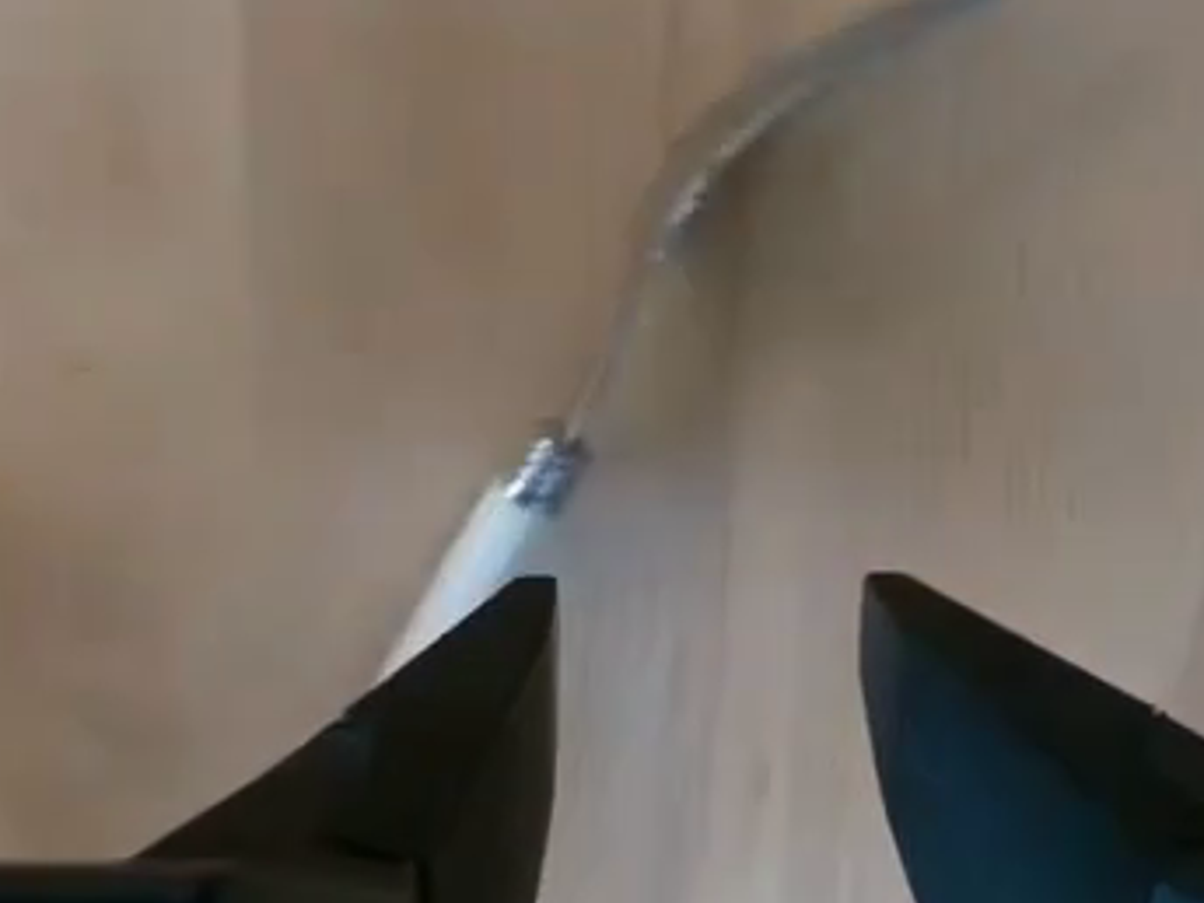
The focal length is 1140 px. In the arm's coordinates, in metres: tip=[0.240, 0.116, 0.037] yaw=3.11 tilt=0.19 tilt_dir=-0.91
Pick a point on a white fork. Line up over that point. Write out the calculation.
White fork: pixel (484, 554)
Spot straight below the gripper: (732, 506)
Gap right in the image ≈ -0.034 m
Gap up in the image ≈ -0.008 m
Image right, in the arm's axes = (cos(yaw), sin(yaw)) = (cos(3.11), sin(3.11)) = (-1.000, 0.032)
Image up, in the arm's axes = (-sin(yaw), cos(yaw)) = (-0.032, -1.000)
Move = gap right × image right + gap up × image up = -0.034 × (-1.000, 0.032) + (-0.008) × (-0.032, -1.000) = (0.034, 0.007) m
Goal = tip + move = (0.240, 0.116) + (0.034, 0.007) = (0.274, 0.123) m
Distance to move = √(0.034² + 0.007²) = 0.035 m
Lined up already (within 0.02 m)? 0.035 ≥ 0.02, so no
